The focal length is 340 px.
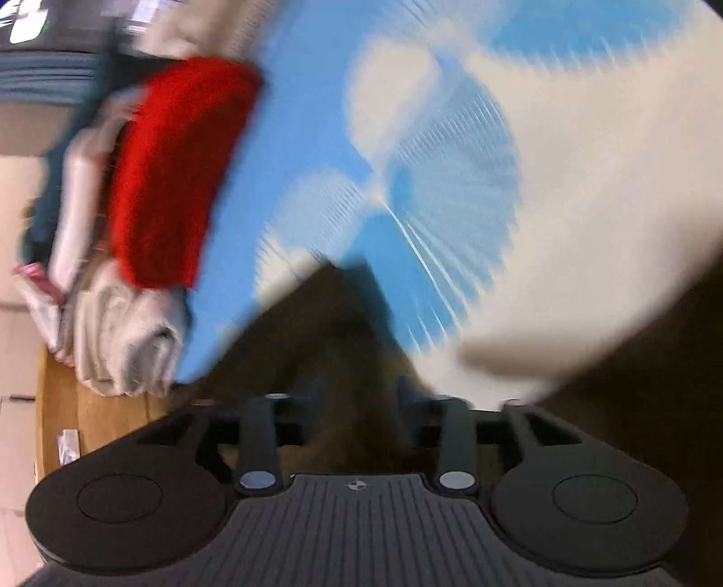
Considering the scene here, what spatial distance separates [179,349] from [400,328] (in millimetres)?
873

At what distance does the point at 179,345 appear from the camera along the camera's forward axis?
2.995 feet

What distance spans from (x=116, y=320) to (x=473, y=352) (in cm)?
100.8

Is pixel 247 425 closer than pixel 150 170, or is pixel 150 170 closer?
pixel 247 425

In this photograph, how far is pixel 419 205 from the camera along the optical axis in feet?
0.90

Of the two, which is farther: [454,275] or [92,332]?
[92,332]

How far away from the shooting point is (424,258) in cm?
26.8

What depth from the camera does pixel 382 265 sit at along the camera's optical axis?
0.31m

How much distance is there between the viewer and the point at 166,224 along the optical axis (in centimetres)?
65.8

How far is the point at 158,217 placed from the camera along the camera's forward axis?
63.3 cm

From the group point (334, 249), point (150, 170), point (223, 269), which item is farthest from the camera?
point (223, 269)

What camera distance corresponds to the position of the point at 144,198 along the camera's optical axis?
1.897 ft

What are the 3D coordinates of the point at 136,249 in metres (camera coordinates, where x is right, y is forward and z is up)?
(-0.510, 0.650, 0.126)

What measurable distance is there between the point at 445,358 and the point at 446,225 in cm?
10.2

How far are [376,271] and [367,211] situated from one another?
65 millimetres

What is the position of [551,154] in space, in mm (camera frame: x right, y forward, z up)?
(127, 179, 99)

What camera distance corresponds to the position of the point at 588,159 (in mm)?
160

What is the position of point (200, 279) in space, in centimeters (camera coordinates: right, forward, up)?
(-42.3, 83.9, 6.9)

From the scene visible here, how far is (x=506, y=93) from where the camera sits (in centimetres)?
20.2

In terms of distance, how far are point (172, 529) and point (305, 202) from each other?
1.398 feet

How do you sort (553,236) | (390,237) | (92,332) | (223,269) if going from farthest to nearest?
(92,332)
(223,269)
(390,237)
(553,236)

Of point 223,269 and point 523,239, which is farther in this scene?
point 223,269

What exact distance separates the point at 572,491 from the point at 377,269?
273mm
